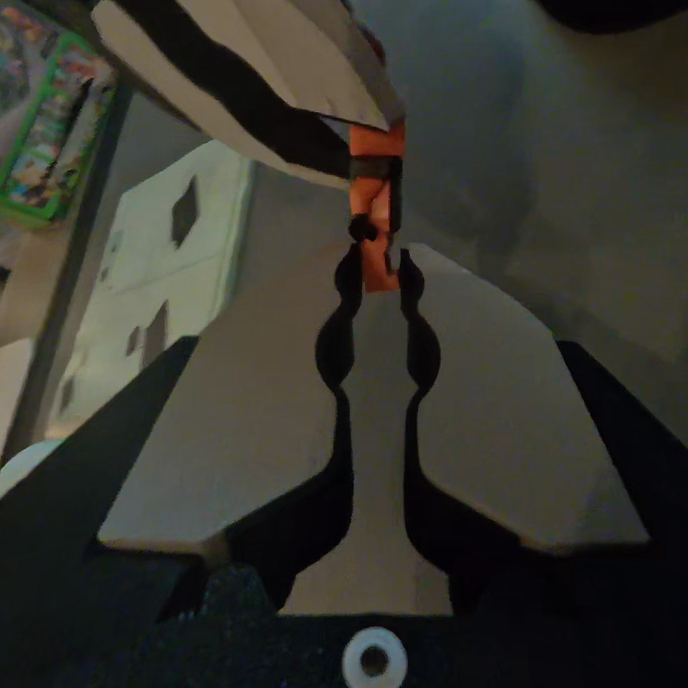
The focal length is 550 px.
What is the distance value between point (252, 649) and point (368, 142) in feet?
0.319

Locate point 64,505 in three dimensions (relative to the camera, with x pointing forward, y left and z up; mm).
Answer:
(72, 33, -19)

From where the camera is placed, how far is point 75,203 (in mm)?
541

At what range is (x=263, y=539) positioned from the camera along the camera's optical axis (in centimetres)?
6.9

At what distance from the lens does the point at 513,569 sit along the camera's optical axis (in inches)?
2.48

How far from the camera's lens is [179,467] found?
75 mm

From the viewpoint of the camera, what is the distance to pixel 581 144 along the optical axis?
0.181 meters

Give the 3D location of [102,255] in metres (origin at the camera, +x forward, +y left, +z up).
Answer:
(0.453, 0.193, 0.075)

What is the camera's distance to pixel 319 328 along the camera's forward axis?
3.82 inches

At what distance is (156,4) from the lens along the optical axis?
134 millimetres

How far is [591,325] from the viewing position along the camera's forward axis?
163 millimetres

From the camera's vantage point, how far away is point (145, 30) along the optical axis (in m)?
0.136

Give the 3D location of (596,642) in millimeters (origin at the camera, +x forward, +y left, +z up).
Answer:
(53, -24, -28)
